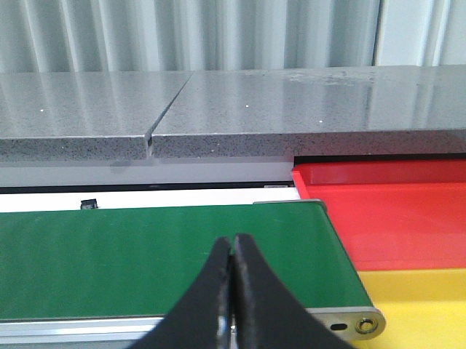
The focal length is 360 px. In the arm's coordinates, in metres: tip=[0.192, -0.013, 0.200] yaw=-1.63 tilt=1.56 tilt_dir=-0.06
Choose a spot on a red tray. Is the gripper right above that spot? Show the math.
Red tray: pixel (397, 212)
Going straight down, the gripper lands: below the image
Offset right in the image ≈ 0.216 m
Offset up in the image ≈ 0.338 m
Image right, in the arm's axes = (cos(yaw), sin(yaw)) = (cos(-1.63), sin(-1.63)) = (-0.059, -0.998)
Image up, in the arm's axes = (-sin(yaw), cos(yaw)) = (0.998, -0.059)
Move = offset right × image right + offset up × image up = 0.216 × (-0.059, -0.998) + 0.338 × (0.998, -0.059) = (0.325, -0.236) m
Target = tip + move = (0.192, -0.013) + (0.325, -0.236) = (0.517, -0.249) m
Length of the move = √(0.325² + (-0.236)²) = 0.402 m
Lined up (within 0.02 m)? 0.402 ≥ 0.02, so no
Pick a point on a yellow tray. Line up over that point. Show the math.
Yellow tray: pixel (421, 303)
Going straight down, the gripper lands: below the image
Offset right in the image ≈ 0.169 m
Offset up in the image ≈ 0.172 m
Image right, in the arm's axes = (cos(yaw), sin(yaw)) = (cos(-1.63), sin(-1.63)) = (-0.059, -0.998)
Image up, in the arm's axes = (-sin(yaw), cos(yaw)) = (0.998, -0.059)
Move = offset right × image right + offset up × image up = 0.169 × (-0.059, -0.998) + 0.172 × (0.998, -0.059) = (0.162, -0.179) m
Target = tip + move = (0.192, -0.013) + (0.162, -0.179) = (0.354, -0.192) m
Length of the move = √(0.162² + (-0.179)²) = 0.241 m
Lined up before the move (within 0.02 m)? 0.241 ≥ 0.02, so no
